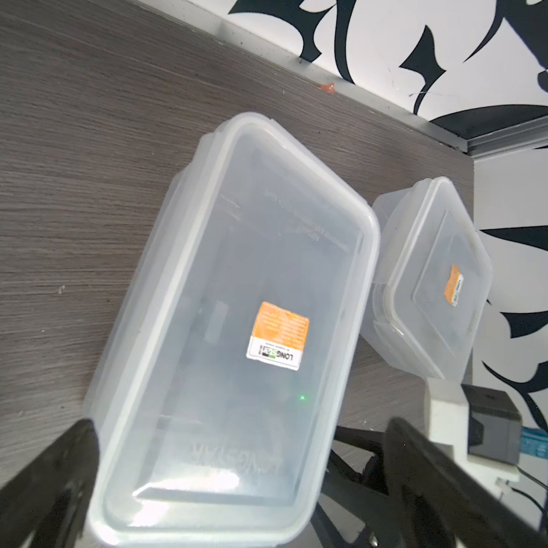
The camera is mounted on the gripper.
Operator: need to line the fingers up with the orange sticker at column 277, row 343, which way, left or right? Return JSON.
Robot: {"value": "right"}
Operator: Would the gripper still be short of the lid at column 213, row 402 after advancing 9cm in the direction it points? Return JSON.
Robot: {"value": false}
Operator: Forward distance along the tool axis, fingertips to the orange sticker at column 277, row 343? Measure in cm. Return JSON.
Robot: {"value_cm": 8.1}
